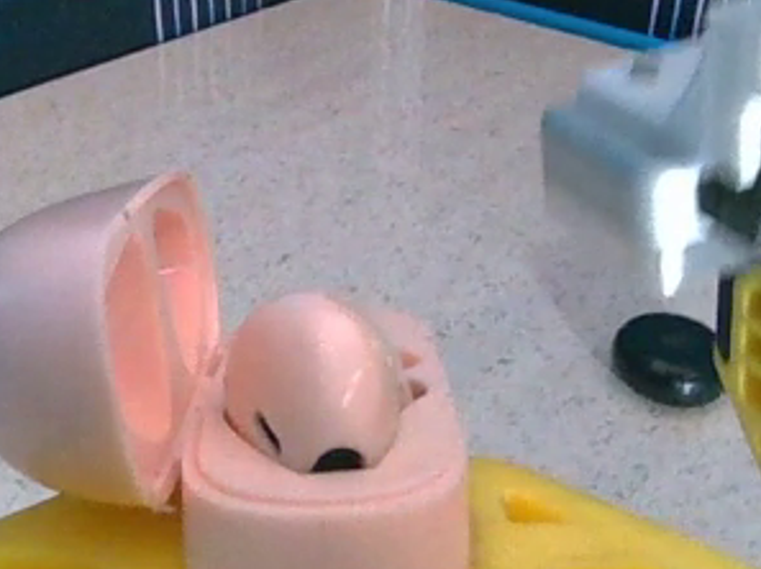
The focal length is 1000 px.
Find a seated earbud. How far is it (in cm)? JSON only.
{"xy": [308, 395], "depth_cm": 6.6}
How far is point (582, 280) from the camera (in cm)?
49.4
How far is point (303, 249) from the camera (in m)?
0.52
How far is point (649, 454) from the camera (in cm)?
38.7
